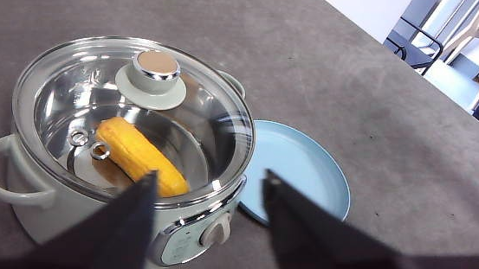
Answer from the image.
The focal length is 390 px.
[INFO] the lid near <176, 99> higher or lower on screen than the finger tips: higher
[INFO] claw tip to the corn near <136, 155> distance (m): 0.30
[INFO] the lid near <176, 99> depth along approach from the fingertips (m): 0.25
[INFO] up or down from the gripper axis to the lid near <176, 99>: down
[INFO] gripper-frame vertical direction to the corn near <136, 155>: down
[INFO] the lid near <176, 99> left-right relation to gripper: left
